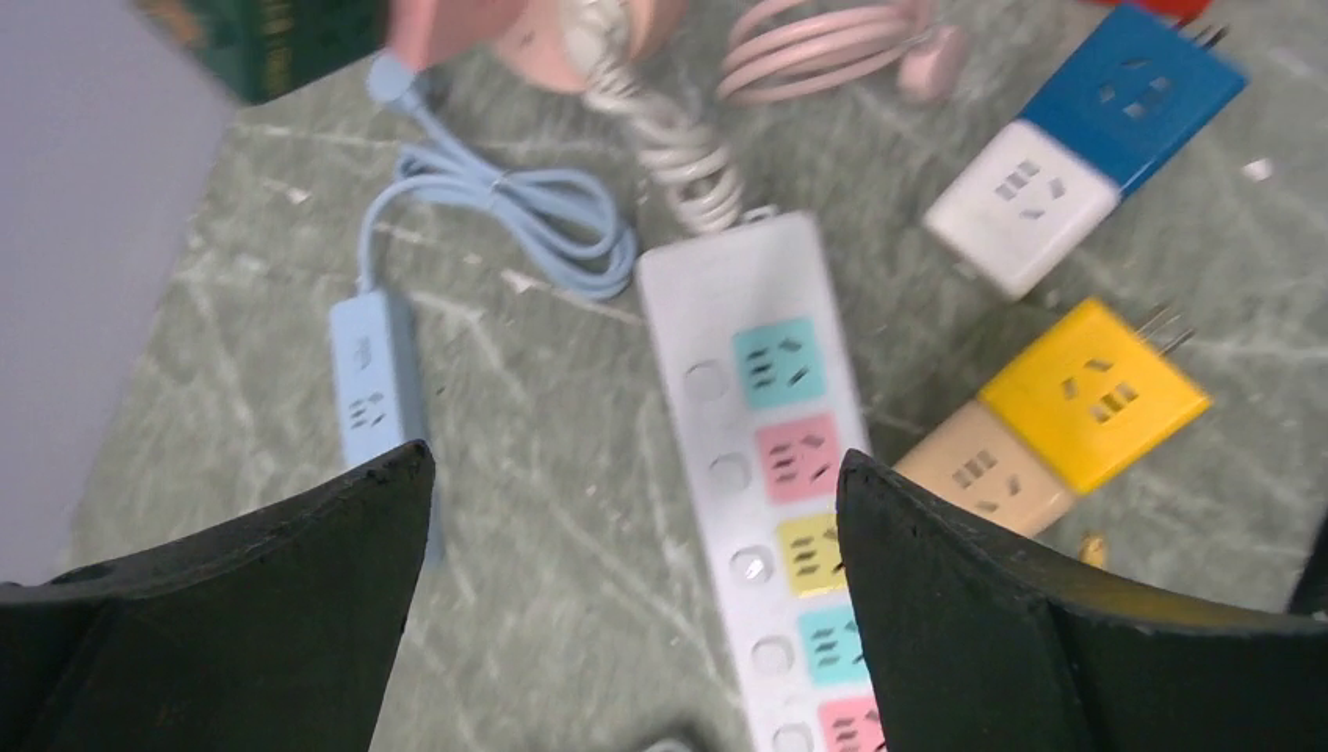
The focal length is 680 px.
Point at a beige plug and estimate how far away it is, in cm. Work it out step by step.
Pixel: (970, 462)
Edges: (934, 431), (1037, 534)
Apparent size = sqrt((1037 - 934)^2 + (534 - 431)^2) = 146 px
Physical size ≈ 5.7 cm
Distance from the camera = focal length * physical size / apparent size = 680 * 5.7 / 146 = 26.5 cm
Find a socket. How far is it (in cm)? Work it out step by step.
Pixel: (777, 351)
Edges: (770, 325), (788, 403)
Apparent size = sqrt((788 - 770)^2 + (403 - 325)^2) = 80 px
Physical size ≈ 2.9 cm
Distance from the camera = focal length * physical size / apparent size = 680 * 2.9 / 80 = 24.6 cm
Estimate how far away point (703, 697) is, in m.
0.362
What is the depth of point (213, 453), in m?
0.478
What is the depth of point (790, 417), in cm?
24.8
